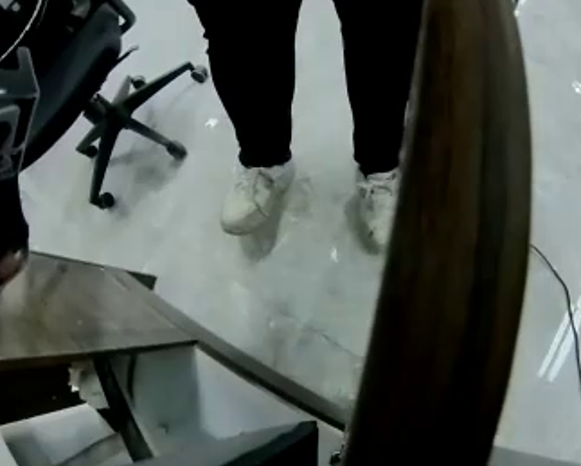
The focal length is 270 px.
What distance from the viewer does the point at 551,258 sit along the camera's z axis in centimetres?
50.3

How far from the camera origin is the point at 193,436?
450mm

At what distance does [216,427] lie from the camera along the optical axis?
1.431 feet

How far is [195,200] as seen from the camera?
89.2 centimetres

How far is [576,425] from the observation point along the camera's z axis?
34.3cm

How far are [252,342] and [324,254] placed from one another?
30.7cm

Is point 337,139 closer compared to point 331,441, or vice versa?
point 331,441

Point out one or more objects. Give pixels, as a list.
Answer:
- office chair (116,108)
- cabinet door (450,197)

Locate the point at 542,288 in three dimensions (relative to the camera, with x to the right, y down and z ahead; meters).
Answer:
(0.620, 0.110, 0.486)

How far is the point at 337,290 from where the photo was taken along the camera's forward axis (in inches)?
26.04

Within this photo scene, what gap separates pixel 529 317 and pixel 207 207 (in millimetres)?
957

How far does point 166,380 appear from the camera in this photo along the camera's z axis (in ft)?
1.638

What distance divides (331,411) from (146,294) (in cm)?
52.7

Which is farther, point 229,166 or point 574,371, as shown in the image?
point 229,166

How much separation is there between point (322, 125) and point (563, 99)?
2.668ft

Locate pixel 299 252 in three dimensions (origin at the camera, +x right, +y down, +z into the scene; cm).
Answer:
(2.3, 5.2, 72.6)

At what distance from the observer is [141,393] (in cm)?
51.3

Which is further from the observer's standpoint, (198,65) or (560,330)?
(198,65)
